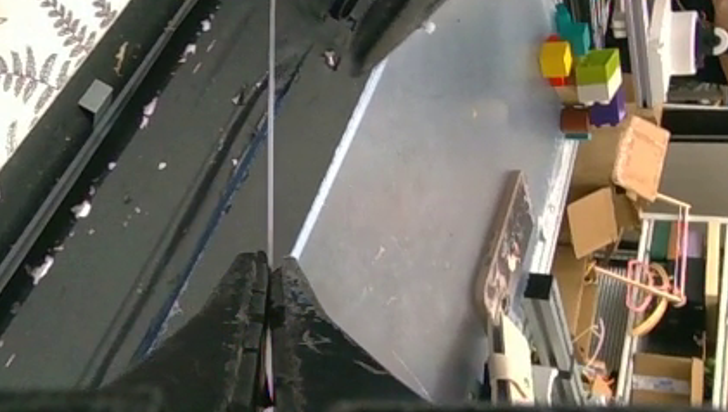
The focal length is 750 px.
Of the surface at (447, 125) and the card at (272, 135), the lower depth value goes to the card at (272, 135).
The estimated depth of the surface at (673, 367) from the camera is 403.7 centimetres.
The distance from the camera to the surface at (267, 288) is 12.1 centimetres.
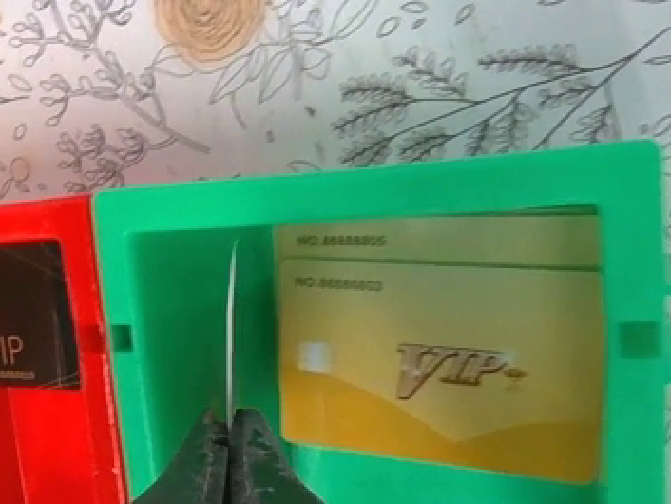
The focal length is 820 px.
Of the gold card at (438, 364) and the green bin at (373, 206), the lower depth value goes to the green bin.
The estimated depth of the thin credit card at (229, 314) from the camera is 21.5 centimetres.
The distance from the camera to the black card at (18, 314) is 27.4 centimetres.
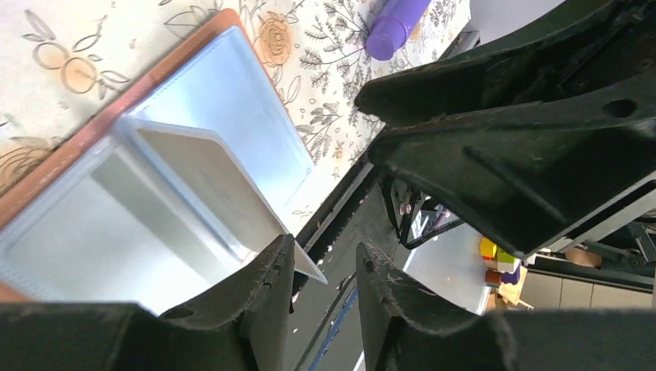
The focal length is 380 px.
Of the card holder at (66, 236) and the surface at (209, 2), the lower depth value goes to the card holder at (66, 236).
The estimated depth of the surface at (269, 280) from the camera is 9.6 centimetres.
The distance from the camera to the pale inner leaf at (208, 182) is 15.3 centimetres.
